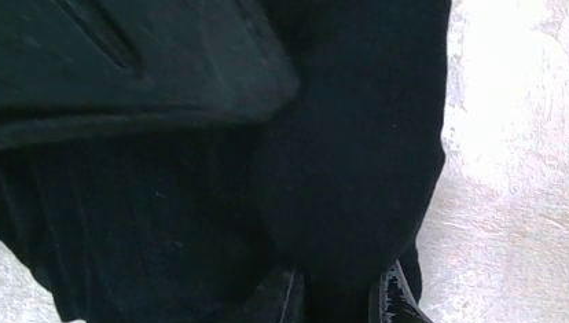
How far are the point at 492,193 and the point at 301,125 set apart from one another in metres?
0.076

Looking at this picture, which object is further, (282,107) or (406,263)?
(406,263)

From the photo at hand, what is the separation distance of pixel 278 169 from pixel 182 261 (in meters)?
0.042

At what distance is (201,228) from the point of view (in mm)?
150

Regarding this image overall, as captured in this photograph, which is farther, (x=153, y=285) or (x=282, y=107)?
(x=153, y=285)

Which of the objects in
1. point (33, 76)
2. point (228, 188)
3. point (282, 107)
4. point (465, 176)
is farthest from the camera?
point (465, 176)

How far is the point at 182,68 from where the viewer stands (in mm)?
105

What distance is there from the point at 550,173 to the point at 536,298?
1.52 inches

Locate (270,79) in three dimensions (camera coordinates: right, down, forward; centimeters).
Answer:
(-0.2, -1.6, 11.6)

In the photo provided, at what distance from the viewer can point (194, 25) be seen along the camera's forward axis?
0.334 ft

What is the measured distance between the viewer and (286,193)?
124 millimetres

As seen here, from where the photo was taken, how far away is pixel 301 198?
0.124 m

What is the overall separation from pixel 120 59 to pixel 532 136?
0.399 feet

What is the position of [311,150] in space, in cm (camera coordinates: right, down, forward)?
(0.6, -0.2, 12.4)

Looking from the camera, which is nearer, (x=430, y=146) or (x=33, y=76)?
(x=33, y=76)

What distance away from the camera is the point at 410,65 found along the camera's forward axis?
126 mm

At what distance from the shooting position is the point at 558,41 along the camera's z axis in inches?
6.54

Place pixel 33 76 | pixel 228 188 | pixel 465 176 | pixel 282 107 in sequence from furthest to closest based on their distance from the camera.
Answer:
pixel 465 176, pixel 228 188, pixel 282 107, pixel 33 76

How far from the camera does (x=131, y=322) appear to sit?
0.516 feet

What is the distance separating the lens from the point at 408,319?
0.096 meters

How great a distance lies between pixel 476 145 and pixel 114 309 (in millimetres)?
108

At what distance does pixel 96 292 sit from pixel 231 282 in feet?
0.116

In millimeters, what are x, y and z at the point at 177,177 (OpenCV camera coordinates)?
(-25, 4, 151)
